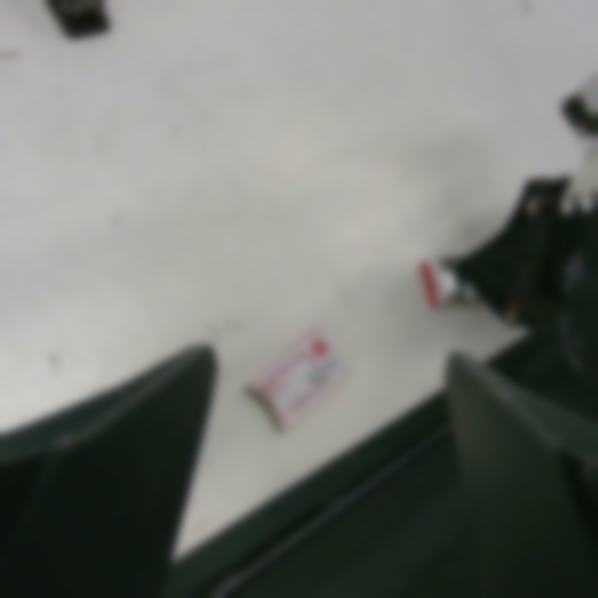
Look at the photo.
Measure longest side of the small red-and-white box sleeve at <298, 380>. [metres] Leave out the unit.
0.063
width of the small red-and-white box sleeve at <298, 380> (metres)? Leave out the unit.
0.040
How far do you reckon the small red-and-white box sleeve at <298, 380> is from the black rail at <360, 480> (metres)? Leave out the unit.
0.088
